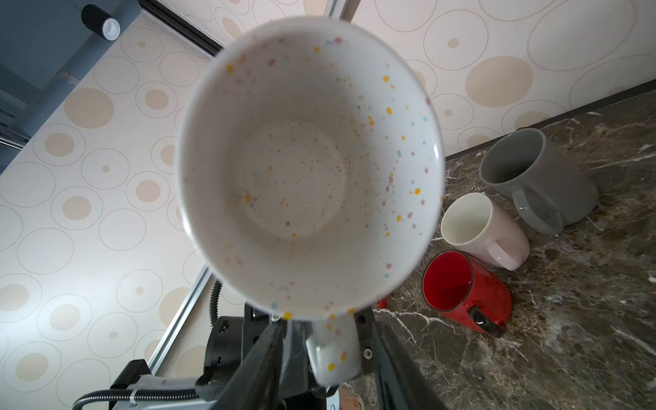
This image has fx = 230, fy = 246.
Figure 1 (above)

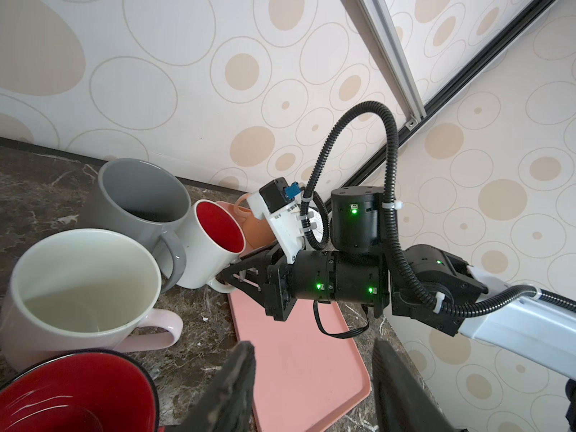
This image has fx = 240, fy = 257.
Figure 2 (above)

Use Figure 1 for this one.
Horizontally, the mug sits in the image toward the right.
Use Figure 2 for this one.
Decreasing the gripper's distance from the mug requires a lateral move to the left.
